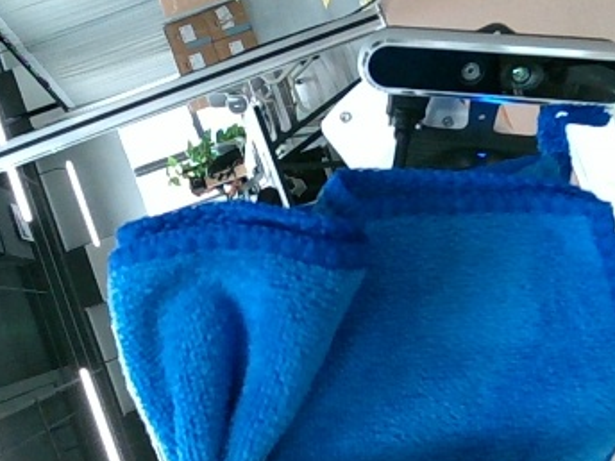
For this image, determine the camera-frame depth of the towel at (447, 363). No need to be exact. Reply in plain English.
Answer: Estimated at 15 cm.
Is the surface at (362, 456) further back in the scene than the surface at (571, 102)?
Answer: No.
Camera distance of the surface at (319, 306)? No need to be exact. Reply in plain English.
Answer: It's 14 cm away.
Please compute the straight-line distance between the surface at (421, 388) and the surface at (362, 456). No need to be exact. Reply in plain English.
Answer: Somewhere around 2 cm.
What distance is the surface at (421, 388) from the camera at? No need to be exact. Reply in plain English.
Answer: Approximately 15 cm.
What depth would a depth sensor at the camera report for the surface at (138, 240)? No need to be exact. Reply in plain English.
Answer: Close to 14 cm.
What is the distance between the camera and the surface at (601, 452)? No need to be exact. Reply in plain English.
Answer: About 15 cm.
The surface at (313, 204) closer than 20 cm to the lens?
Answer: Yes.
